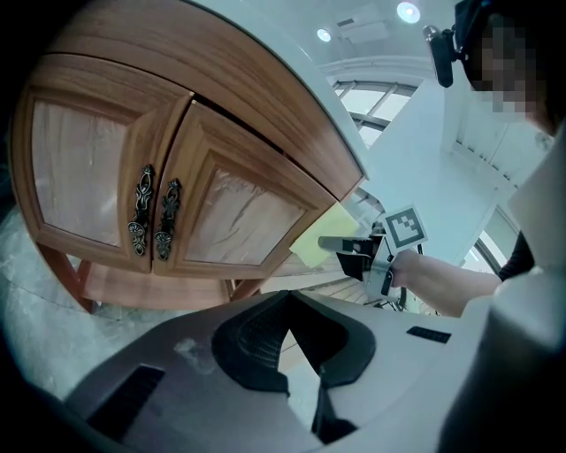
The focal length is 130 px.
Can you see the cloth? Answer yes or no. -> Yes.
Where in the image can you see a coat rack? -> I don't see a coat rack.
